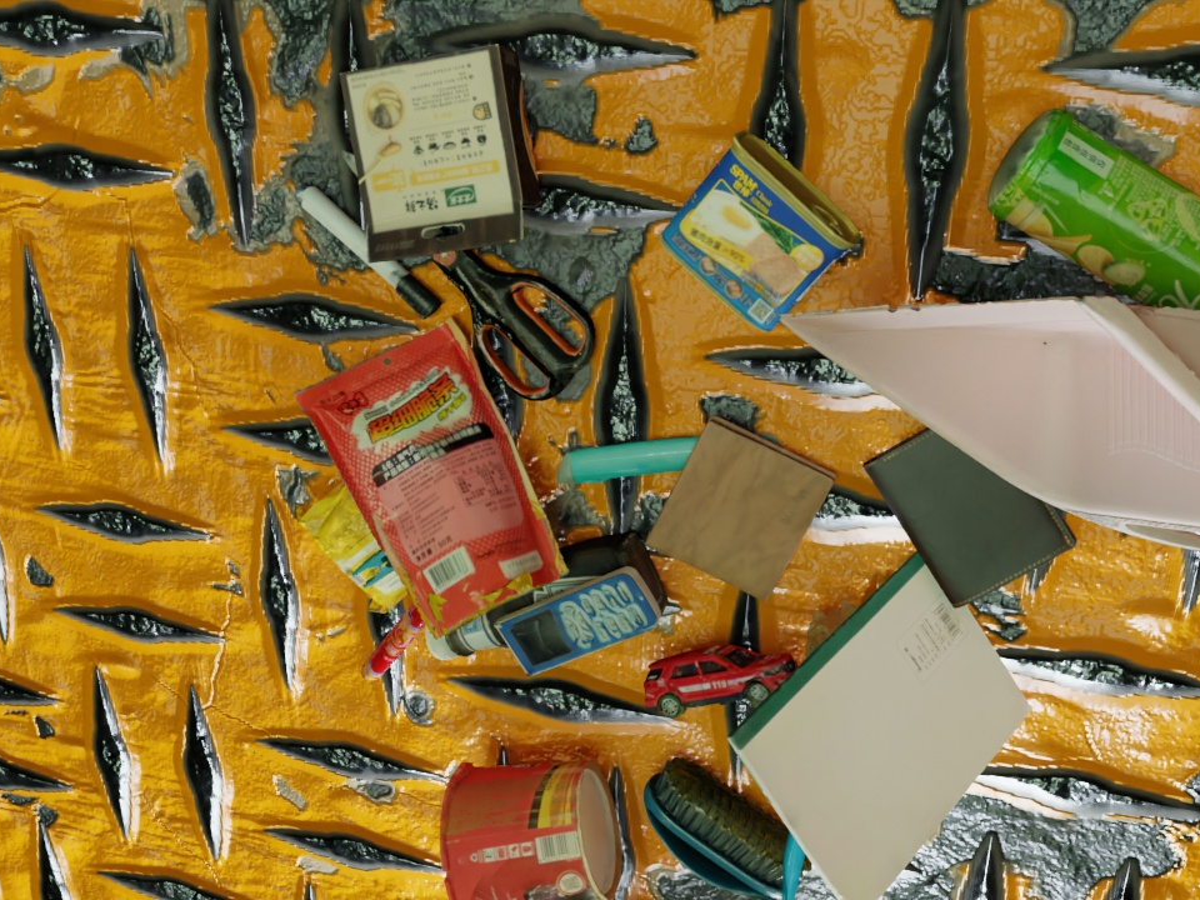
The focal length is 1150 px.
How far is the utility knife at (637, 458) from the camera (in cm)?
82.9
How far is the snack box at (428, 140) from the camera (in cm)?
76.3
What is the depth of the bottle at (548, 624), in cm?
88.3
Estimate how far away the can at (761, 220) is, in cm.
73.5
